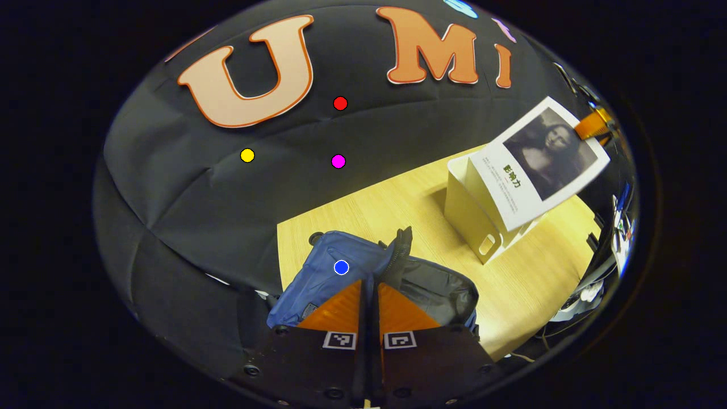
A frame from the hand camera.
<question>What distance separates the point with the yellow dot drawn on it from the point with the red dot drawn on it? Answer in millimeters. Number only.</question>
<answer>281</answer>
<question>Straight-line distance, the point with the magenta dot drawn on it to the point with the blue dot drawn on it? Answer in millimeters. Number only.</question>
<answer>340</answer>
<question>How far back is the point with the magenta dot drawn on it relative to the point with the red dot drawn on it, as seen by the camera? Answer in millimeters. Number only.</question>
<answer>154</answer>
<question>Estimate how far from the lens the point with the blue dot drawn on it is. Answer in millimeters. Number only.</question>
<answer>369</answer>
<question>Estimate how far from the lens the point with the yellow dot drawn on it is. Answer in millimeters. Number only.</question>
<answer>389</answer>
